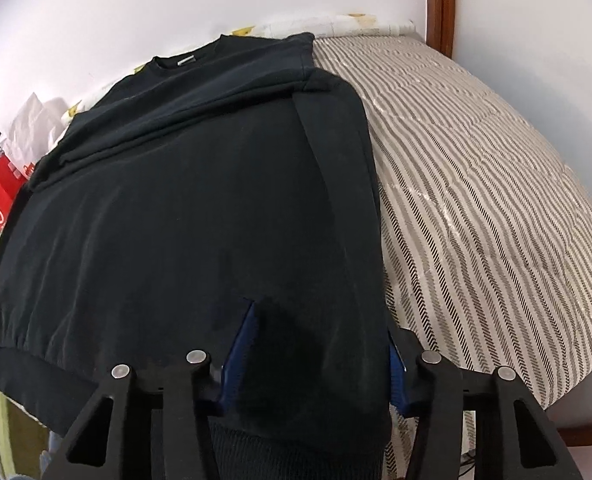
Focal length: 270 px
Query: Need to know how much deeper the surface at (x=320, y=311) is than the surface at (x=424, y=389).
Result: about 5.0 centimeters
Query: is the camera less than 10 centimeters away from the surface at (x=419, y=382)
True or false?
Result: true
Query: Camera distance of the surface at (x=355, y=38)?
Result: about 40.5 centimeters
